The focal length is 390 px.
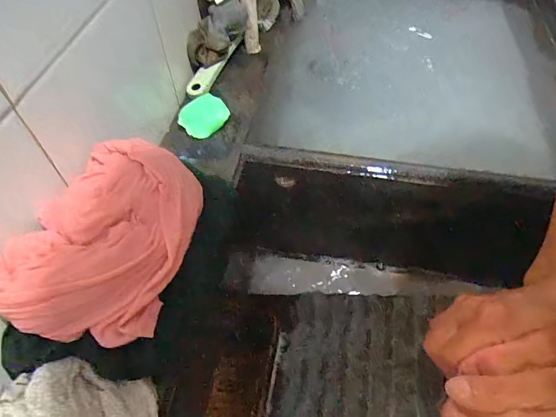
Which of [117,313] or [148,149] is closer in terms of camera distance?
[117,313]

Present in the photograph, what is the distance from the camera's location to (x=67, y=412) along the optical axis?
22.3 centimetres

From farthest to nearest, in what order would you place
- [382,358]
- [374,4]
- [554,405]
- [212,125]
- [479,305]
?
[374,4] → [212,125] → [382,358] → [479,305] → [554,405]

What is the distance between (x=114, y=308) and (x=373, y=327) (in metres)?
0.268

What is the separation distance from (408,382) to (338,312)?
0.097 meters

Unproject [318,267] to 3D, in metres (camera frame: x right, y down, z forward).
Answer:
(0.057, 0.082, 0.542)

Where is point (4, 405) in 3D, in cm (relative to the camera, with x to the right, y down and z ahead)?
(-15.0, 10.8, 21.2)

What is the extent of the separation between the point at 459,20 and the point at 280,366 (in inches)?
35.26

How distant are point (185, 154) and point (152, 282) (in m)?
0.204

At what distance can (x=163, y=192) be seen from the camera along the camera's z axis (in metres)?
0.273

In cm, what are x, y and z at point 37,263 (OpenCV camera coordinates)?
(-14.2, 3.2, 22.9)

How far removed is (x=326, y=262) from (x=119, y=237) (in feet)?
1.131

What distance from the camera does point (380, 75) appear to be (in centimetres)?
90.8

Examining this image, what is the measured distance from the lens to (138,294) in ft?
0.820

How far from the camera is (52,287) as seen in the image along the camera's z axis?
0.221m

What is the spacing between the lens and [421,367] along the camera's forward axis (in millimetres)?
368

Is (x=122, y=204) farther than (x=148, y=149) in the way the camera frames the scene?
No

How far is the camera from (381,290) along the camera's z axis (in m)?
0.529

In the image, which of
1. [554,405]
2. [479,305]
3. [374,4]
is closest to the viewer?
[554,405]

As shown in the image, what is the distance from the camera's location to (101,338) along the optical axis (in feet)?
0.792

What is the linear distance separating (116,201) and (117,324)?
0.079 metres

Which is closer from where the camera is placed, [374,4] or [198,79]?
[198,79]

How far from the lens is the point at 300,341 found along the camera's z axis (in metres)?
0.421
